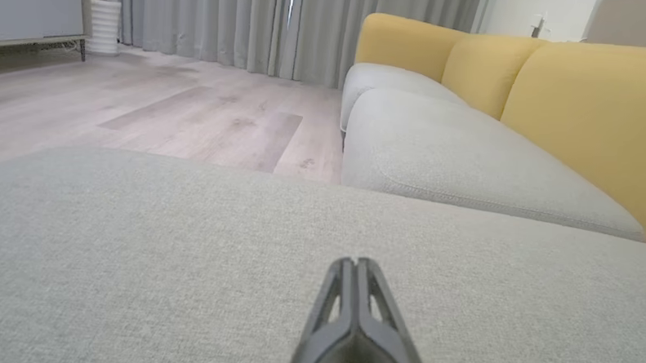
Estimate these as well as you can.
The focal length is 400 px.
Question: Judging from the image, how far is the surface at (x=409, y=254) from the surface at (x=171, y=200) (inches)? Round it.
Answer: 9

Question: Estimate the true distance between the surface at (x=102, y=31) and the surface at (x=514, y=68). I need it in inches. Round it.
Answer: 108

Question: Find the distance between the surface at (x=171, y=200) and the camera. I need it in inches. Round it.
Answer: 15

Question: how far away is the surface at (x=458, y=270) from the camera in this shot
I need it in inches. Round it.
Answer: 13

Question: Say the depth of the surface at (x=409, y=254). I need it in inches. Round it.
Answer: 13

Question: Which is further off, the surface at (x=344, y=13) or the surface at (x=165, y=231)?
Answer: surface at (x=344, y=13)

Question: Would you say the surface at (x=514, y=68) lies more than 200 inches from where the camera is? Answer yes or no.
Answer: No

